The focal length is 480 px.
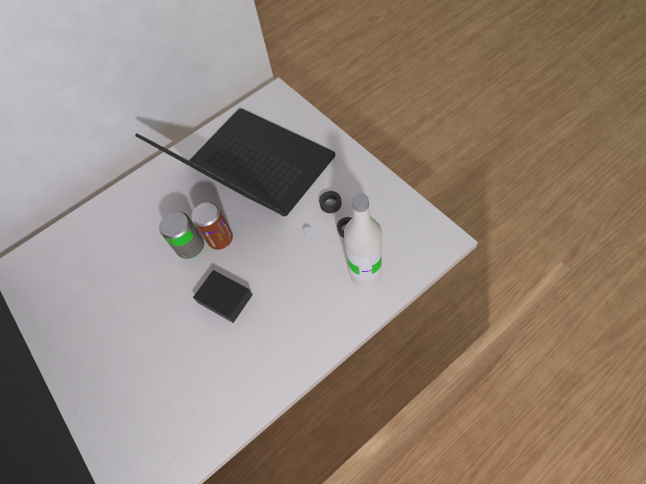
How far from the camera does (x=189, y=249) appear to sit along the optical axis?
3.785ft

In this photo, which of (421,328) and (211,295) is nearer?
(211,295)

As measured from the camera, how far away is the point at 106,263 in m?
1.212

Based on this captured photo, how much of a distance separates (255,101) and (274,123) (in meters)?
0.125

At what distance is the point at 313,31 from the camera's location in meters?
2.604

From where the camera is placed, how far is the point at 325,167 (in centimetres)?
127.8

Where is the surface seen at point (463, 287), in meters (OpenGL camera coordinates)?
(0.527, -0.171, -1.797)

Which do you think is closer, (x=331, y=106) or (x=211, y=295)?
(x=211, y=295)

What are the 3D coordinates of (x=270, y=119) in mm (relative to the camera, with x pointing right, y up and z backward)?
(-151, 354, -1391)

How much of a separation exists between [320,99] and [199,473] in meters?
1.833

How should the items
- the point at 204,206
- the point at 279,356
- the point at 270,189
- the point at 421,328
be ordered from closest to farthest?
the point at 279,356
the point at 204,206
the point at 270,189
the point at 421,328

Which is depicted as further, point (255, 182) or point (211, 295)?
point (255, 182)

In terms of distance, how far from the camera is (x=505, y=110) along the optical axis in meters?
2.191

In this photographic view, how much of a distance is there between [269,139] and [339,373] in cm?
85.3

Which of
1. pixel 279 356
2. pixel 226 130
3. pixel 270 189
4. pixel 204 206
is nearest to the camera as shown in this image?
pixel 279 356

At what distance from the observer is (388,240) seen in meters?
1.155

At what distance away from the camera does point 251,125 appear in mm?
1372

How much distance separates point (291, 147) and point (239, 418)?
708mm

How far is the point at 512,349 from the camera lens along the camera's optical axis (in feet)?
5.468

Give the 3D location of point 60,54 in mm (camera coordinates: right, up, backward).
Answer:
(-588, 421, -1078)

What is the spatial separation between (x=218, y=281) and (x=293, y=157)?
1.326 feet

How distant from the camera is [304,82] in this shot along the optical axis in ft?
7.943

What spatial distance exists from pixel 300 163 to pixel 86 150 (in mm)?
570
